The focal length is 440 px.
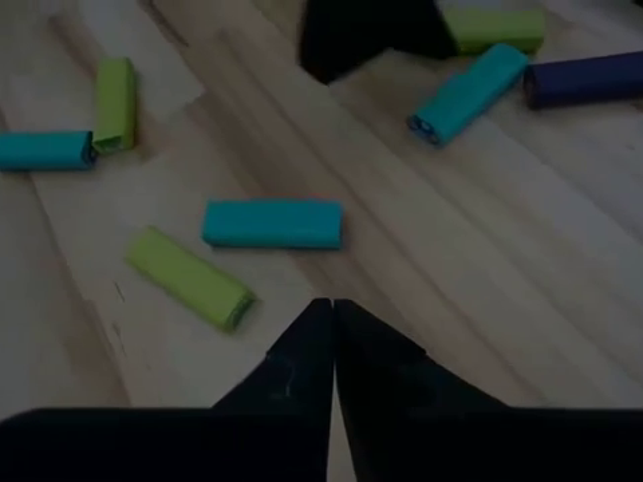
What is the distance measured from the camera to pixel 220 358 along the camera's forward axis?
21.7cm

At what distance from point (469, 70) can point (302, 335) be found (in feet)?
0.785

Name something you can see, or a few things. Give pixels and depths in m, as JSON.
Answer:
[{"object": "cyan block", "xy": [271, 222], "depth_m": 0.233}, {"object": "yellow-green block", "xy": [189, 276], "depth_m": 0.225}]

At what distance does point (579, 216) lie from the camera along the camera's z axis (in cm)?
23.1

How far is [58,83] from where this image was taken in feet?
1.054

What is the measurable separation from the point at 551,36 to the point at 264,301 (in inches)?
9.70

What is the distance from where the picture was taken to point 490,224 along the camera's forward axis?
0.767 ft

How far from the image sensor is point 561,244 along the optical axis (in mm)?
225

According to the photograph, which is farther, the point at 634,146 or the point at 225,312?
the point at 634,146

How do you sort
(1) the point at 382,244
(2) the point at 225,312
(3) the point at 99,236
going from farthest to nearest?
(3) the point at 99,236, (1) the point at 382,244, (2) the point at 225,312

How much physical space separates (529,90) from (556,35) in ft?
0.186

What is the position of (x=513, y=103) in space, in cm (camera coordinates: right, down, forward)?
(11.4, -8.2, 26.6)

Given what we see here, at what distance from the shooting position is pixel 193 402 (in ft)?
0.685

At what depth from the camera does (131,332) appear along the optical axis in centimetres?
22.8

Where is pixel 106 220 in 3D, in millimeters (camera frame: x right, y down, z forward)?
(-135, -13, 261)

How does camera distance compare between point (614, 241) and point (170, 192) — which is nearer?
point (614, 241)

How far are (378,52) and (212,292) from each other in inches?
5.54

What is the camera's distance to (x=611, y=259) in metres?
0.219
